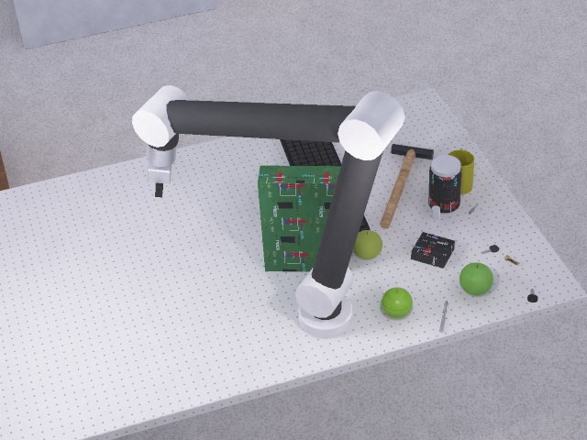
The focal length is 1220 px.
| camera range to the box at (x=432, y=249) | 293 cm |
| camera range to the hammer at (x=403, y=177) | 314 cm |
| camera range to the jar at (x=445, y=183) | 300 cm |
| camera range to the spot at pixel (x=117, y=294) | 290 cm |
| camera range to the spot at pixel (x=382, y=46) | 487 cm |
| camera range to the spot at pixel (x=330, y=309) | 270 cm |
